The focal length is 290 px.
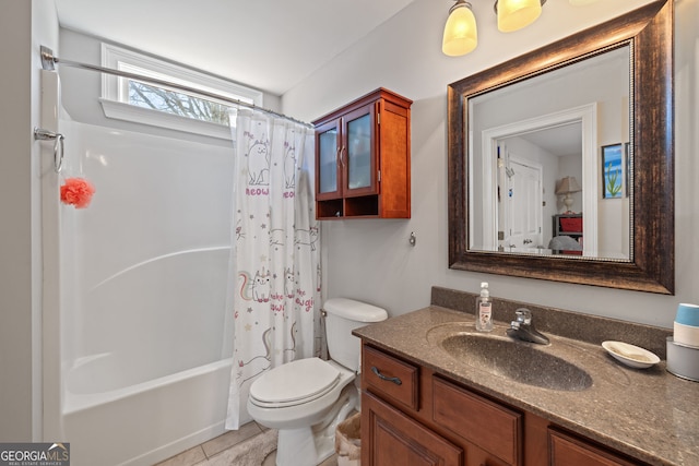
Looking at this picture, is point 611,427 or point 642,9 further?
point 642,9

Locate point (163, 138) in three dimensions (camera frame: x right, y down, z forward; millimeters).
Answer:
(-1342, -685, 2061)

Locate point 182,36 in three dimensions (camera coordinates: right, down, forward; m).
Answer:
(-1.04, -1.23, 1.79)

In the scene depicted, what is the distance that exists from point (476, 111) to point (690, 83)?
63 centimetres

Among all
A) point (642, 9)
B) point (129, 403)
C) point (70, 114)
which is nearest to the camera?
point (642, 9)

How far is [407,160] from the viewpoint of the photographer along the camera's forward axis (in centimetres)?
154

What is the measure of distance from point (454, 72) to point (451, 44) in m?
0.21

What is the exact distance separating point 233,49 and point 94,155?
1128 millimetres

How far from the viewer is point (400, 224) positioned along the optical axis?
63.8 inches

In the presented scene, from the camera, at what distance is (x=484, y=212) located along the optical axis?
1.29 m

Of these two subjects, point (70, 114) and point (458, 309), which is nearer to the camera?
point (458, 309)

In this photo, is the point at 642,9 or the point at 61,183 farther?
the point at 61,183

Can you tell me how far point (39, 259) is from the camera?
1091mm

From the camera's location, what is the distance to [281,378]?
1522 millimetres

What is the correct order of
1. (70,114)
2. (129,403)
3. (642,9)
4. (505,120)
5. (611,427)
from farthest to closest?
1. (70,114)
2. (129,403)
3. (505,120)
4. (642,9)
5. (611,427)

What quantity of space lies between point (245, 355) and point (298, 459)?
63 centimetres

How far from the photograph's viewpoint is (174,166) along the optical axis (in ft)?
6.91

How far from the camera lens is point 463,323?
1.20 meters

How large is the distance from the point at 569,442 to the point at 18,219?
5.39 ft

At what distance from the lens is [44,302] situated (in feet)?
3.69

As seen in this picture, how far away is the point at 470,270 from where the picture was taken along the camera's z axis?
131cm

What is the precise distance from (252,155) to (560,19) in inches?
62.6

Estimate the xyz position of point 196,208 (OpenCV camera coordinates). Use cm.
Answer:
(-119, -19, 222)
